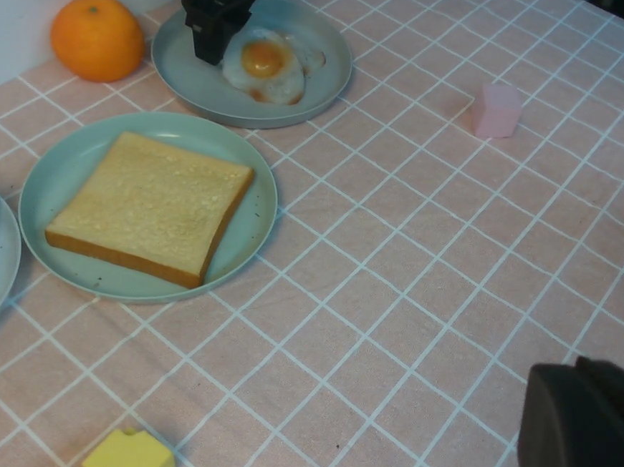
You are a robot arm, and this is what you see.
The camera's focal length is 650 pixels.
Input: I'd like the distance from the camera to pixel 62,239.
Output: 46.9 centimetres
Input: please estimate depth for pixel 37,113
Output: 56.8 centimetres
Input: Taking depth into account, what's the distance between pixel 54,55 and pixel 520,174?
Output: 44.2 centimetres
